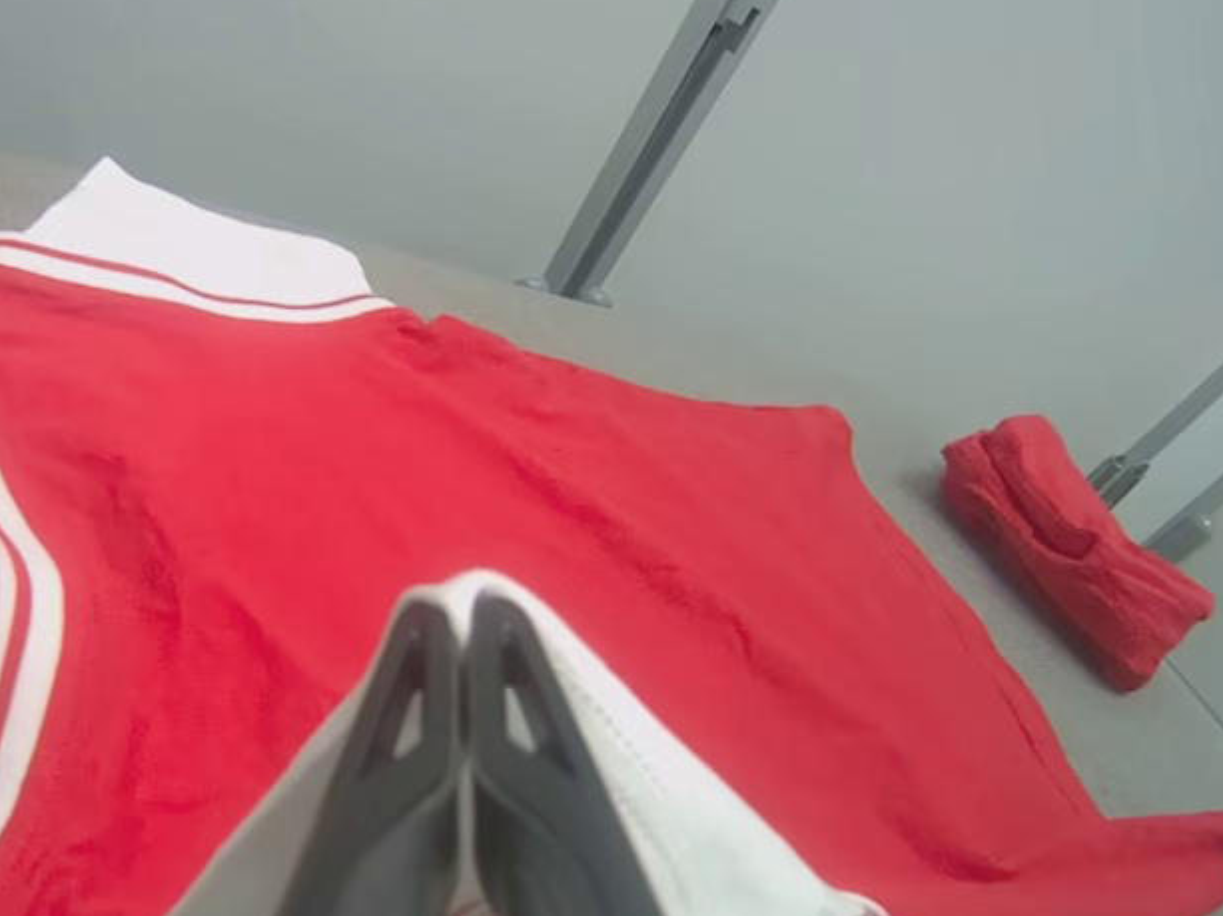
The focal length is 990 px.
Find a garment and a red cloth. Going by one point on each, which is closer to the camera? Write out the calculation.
Garment: pixel (250, 456), depth ≈ 30.4 cm
Red cloth: pixel (1128, 605), depth ≈ 46.7 cm
Compare the depths: 30.4 < 46.7
Closer: garment
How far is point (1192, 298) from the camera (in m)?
1.18
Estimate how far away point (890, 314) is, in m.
1.07
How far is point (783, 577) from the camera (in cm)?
39.3
